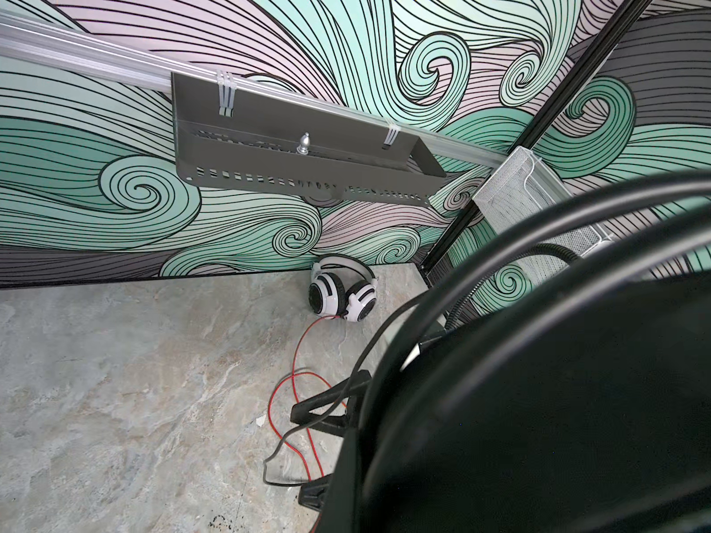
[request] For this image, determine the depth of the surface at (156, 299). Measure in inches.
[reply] 23.5 inches
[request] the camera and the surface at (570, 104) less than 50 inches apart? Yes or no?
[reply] yes
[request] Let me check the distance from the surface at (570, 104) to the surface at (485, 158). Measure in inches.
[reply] 8.0 inches
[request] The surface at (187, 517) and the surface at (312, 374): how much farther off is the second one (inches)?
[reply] 7.7 inches
